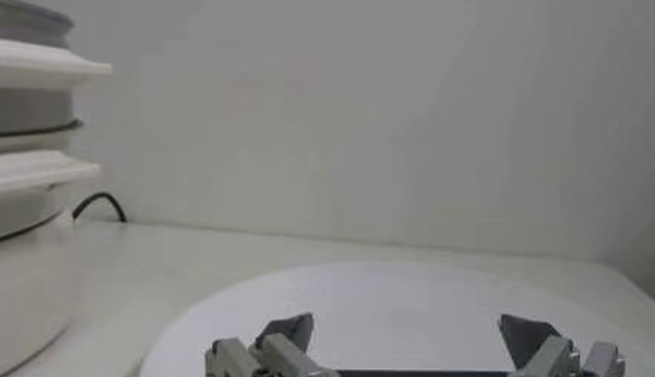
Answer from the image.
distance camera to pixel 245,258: 55.2 cm
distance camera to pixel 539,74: 54.2 cm
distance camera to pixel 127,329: 38.8 cm
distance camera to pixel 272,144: 61.5 cm
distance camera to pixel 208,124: 62.6 cm
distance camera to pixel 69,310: 36.7 cm
